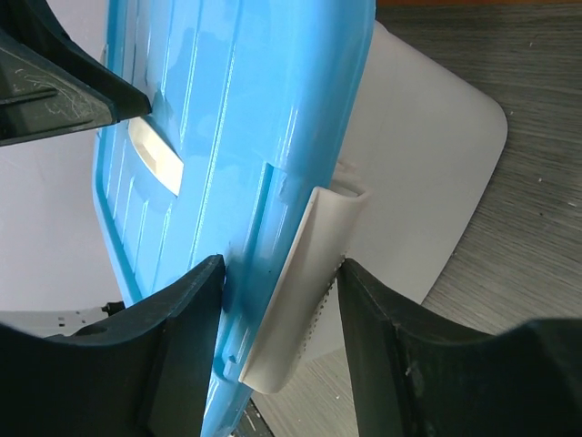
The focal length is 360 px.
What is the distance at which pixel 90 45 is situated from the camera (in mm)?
651

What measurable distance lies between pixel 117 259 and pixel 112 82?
13.1 centimetres

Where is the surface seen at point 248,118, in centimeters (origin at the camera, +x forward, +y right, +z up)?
(12.9, -1.4, 3.7)

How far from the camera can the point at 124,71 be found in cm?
29.3

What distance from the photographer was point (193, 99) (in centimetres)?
17.4

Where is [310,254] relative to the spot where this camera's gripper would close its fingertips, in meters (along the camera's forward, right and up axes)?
(-0.030, 0.010, 0.007)

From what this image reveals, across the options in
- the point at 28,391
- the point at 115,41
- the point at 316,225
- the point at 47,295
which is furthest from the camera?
the point at 47,295

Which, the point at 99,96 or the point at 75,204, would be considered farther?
the point at 75,204

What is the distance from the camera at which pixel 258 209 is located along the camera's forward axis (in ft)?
0.400

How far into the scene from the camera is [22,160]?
2.195ft

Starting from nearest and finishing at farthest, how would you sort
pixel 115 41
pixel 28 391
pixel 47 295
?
pixel 28 391
pixel 115 41
pixel 47 295

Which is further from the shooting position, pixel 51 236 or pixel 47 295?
pixel 47 295

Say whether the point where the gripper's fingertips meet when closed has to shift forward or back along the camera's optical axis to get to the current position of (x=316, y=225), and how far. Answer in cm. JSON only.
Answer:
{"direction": "back", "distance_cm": 3.4}

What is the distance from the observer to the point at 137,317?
0.272 ft

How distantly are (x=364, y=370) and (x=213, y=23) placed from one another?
0.150 meters

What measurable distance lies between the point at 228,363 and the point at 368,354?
0.237ft

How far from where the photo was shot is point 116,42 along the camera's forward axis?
0.312 metres

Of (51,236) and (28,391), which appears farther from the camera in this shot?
(51,236)

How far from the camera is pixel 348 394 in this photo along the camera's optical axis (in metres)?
0.338

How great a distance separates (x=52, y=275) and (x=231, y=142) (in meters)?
0.832

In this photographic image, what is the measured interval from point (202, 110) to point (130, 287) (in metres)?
0.153

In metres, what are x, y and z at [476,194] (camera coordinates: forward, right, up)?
(0.231, 0.124, 0.018)

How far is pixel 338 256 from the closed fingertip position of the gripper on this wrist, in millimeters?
32

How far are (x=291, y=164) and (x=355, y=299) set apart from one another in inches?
1.76

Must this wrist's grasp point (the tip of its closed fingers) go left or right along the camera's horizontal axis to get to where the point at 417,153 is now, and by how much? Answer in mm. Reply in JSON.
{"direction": "right", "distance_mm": 65}

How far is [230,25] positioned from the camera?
0.464ft

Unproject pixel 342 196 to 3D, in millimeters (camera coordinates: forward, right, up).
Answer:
(114, 18, 8)
